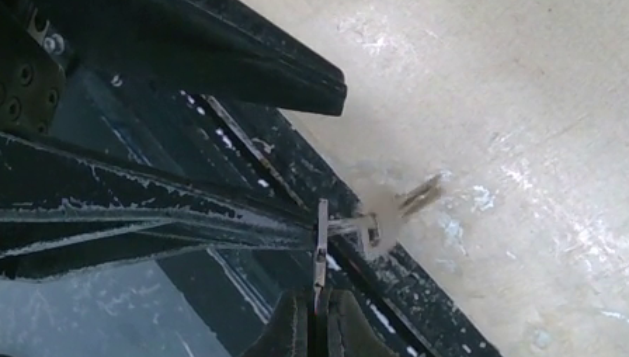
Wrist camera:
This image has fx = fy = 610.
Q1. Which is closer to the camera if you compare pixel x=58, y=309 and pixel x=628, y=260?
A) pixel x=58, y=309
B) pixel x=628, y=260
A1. B) pixel x=628, y=260

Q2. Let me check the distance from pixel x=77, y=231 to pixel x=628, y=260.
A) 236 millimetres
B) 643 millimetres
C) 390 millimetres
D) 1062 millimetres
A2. A) 236 millimetres

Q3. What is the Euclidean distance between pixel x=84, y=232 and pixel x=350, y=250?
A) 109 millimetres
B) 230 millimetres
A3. B) 230 millimetres

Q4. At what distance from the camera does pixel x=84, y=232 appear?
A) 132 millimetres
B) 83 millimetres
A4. A) 132 millimetres

